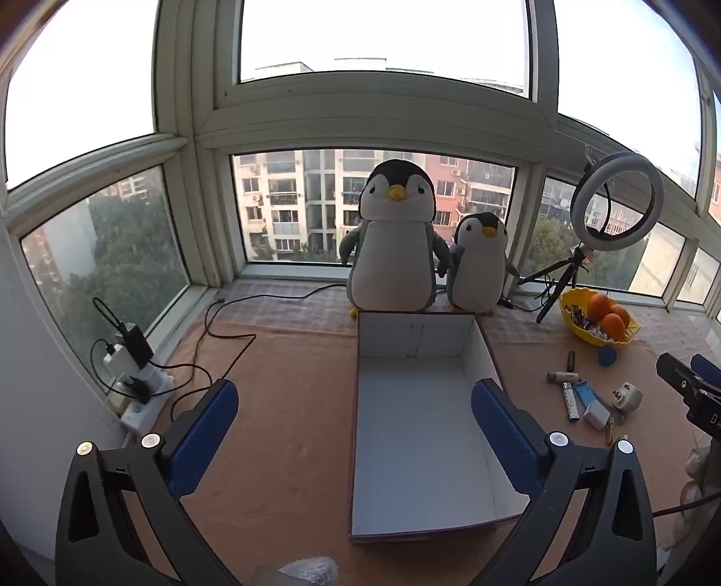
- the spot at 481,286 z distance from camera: 52 cm.
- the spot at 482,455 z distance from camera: 31 cm.
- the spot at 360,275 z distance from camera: 52 cm.
